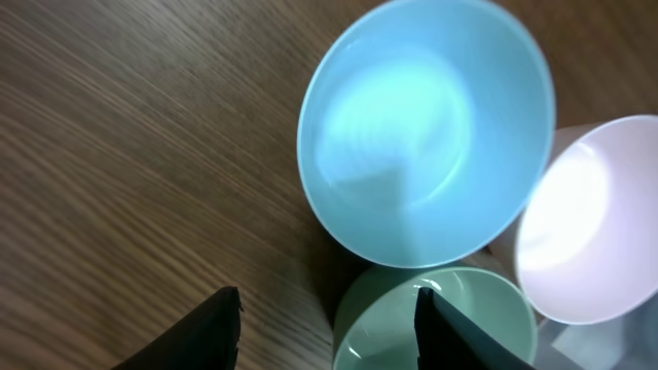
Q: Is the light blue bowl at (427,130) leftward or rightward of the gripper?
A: Right
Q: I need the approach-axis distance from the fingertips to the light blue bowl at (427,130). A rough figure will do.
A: 12 centimeters
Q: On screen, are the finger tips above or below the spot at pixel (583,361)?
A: Above
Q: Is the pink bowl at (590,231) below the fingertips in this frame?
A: No
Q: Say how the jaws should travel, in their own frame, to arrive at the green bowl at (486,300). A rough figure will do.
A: 10 centimeters right, 8 centimeters down, 8 centimeters forward
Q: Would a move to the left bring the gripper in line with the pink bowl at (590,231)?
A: No
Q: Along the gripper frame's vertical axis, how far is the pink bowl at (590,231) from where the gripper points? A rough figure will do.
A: 6 centimeters down
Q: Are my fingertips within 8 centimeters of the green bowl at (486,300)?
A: No
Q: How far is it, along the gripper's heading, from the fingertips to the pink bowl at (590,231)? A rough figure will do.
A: 12 centimeters
